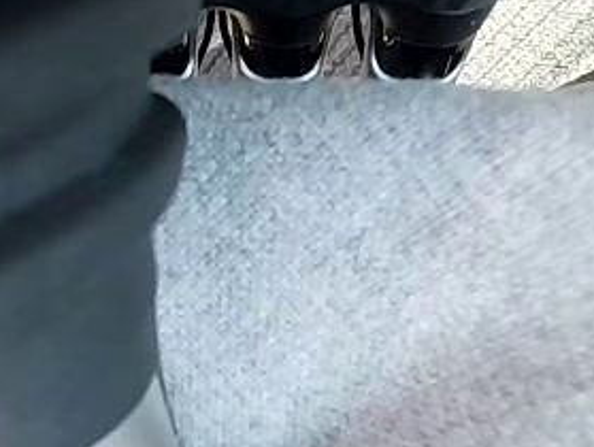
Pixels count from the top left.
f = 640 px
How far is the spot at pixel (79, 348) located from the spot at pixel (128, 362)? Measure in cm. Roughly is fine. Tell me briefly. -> 1 cm
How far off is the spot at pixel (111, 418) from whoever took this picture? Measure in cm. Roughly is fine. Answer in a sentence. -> That's 7 cm.
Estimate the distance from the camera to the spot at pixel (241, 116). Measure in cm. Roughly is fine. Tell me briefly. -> Around 8 cm.
